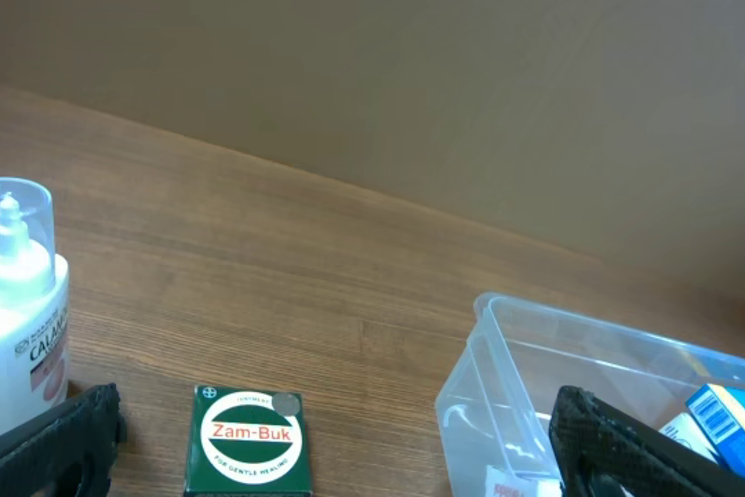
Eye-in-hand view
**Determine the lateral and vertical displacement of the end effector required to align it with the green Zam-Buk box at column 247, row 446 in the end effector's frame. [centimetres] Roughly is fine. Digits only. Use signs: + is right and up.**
(-5, -13)

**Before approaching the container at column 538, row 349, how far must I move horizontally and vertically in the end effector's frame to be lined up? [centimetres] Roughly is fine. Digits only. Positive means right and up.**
(14, -13)

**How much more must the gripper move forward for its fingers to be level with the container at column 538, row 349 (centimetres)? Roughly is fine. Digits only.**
18

